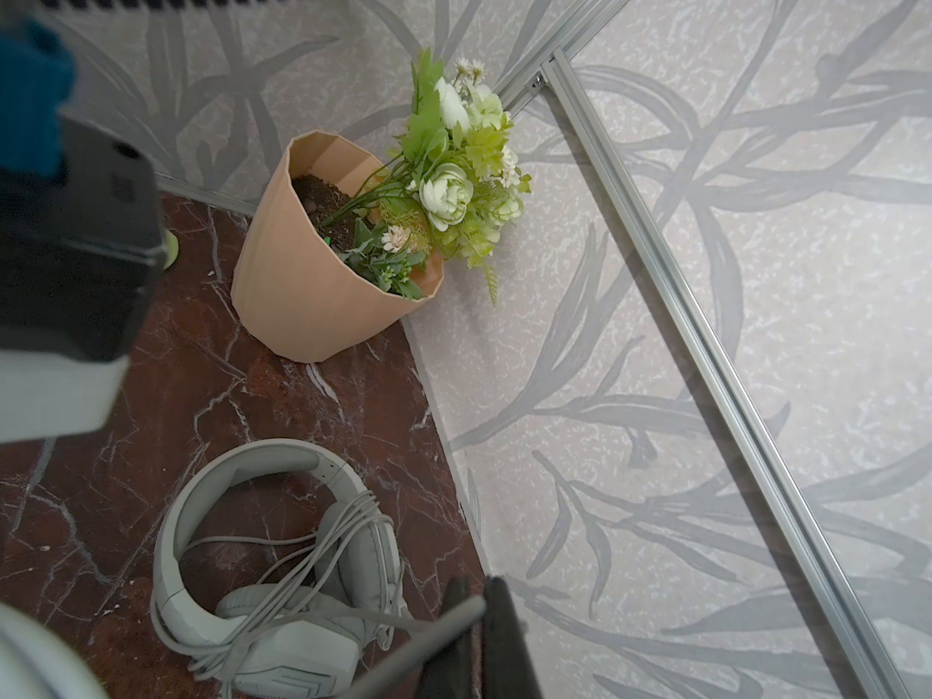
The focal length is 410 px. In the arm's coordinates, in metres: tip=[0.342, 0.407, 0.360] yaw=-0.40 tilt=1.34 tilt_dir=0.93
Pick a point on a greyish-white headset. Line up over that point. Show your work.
Greyish-white headset: at (258, 600)
Where the gripper would land: below the picture
Error right in the picture ≈ 0.057 m
Error up in the picture ≈ 0.064 m
Picture right, in the arm's axes = (cos(yaw), sin(yaw)) = (cos(-0.40), sin(-0.40)) = (0.921, -0.389)
Picture up, in the arm's axes = (-sin(yaw), cos(yaw)) = (0.389, 0.921)
Move = error right · picture right + error up · picture up = 0.057 · (0.921, -0.389) + 0.064 · (0.389, 0.921) = (0.077, 0.037) m
Target = tip + move = (0.342, 0.407) + (0.077, 0.037) = (0.419, 0.444) m
Distance to move = √(0.077² + 0.037²) = 0.085 m
Lined up already (within 0.02 m)? 0.085 ≥ 0.02, so no
